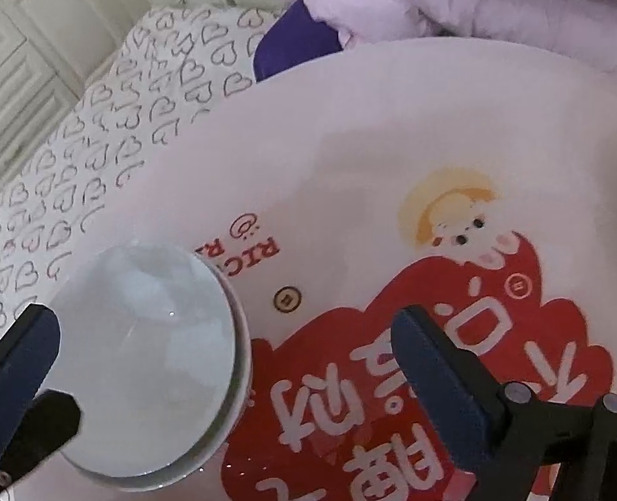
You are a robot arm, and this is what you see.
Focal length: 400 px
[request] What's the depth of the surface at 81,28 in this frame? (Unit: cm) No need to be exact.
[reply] 131 centimetres or so.
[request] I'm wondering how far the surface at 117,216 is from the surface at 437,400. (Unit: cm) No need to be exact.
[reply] It comes to 29 centimetres.
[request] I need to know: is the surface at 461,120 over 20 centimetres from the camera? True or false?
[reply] True
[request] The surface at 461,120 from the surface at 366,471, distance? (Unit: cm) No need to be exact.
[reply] ~23 centimetres
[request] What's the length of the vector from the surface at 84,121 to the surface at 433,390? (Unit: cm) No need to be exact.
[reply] They're about 135 centimetres apart.
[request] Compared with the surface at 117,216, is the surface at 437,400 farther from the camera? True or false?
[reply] False
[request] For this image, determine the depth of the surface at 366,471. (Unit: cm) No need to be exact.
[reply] It's 18 centimetres away.
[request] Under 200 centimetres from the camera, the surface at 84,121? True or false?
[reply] True
